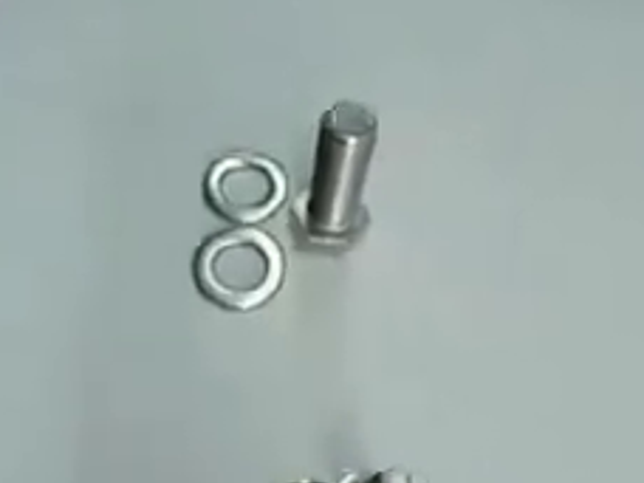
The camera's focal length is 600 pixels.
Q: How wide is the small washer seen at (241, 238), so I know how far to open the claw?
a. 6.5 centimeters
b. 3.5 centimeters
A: b. 3.5 centimeters
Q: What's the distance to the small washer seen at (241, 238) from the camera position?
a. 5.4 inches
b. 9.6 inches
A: b. 9.6 inches
